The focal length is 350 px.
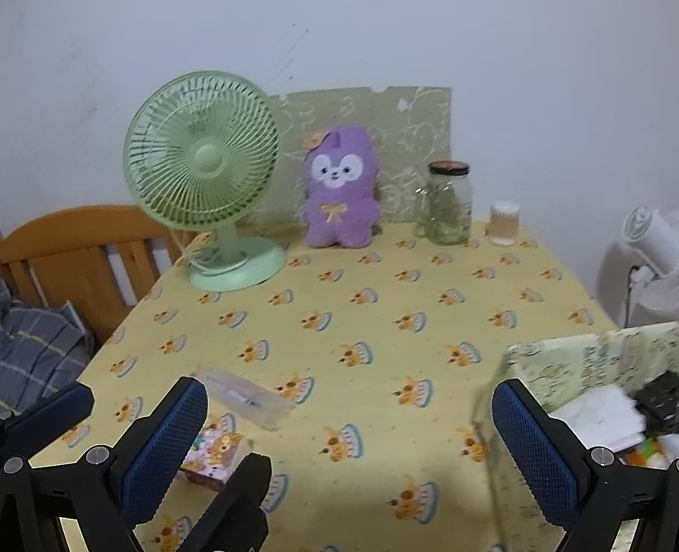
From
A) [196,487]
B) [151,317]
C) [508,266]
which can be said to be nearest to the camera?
[196,487]

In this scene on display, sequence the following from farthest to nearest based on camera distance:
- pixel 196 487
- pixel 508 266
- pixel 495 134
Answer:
pixel 495 134, pixel 508 266, pixel 196 487

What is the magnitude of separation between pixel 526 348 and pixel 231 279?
43.8 centimetres

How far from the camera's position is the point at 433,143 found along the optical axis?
0.628 meters

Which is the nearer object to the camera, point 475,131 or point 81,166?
point 475,131

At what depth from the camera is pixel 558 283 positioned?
45.6 centimetres

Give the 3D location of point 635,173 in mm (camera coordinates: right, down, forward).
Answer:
(711, -254, 583)

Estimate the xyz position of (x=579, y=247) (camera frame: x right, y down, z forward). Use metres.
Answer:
(0.581, -0.071, 0.695)

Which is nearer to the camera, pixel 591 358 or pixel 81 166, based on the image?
pixel 591 358

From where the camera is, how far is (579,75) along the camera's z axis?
1.666ft

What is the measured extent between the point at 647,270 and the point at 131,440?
2.826 ft

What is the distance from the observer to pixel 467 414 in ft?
0.935

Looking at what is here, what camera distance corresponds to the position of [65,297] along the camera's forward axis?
0.842 m

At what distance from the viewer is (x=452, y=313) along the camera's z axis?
423 millimetres

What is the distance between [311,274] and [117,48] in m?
0.689

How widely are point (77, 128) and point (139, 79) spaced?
231mm

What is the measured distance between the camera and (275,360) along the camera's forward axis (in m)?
0.376

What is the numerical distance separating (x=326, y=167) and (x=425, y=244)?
0.731 ft

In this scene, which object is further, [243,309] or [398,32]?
[398,32]

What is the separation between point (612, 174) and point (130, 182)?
0.935 meters

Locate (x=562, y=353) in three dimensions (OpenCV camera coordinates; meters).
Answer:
(0.164, 0.057, 0.213)

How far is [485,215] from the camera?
685 mm

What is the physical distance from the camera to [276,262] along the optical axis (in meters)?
0.577
